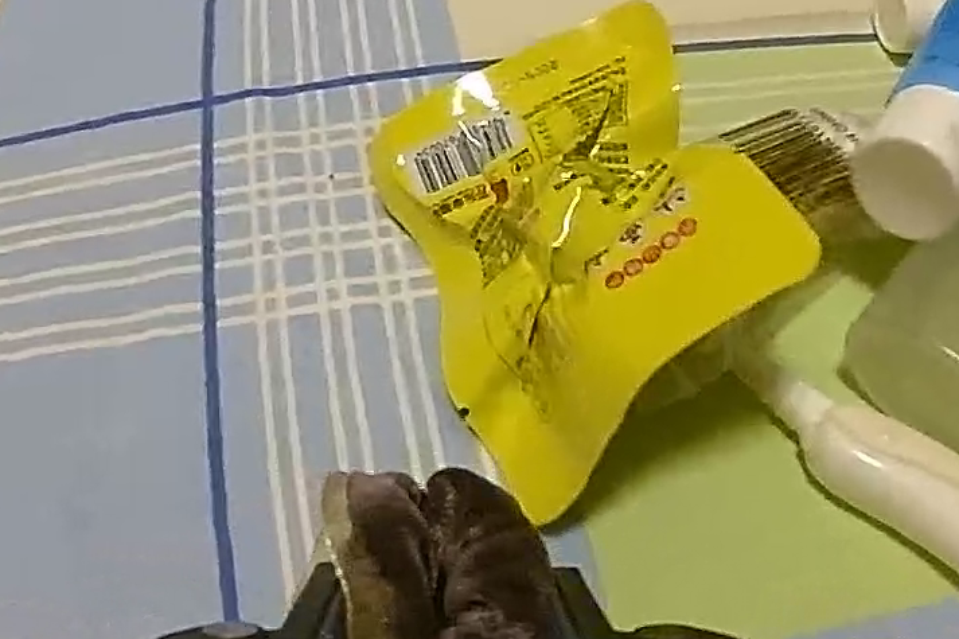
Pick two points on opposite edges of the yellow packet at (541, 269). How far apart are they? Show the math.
Actual size ≈ 7.2 cm
Edge pixels: (441, 340), (720, 144)
Size in the image = √((720 - 441)² + (340 - 144)²) = 341 px
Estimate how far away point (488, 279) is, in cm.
21.2
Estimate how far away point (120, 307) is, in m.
0.228
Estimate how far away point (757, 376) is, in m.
0.204
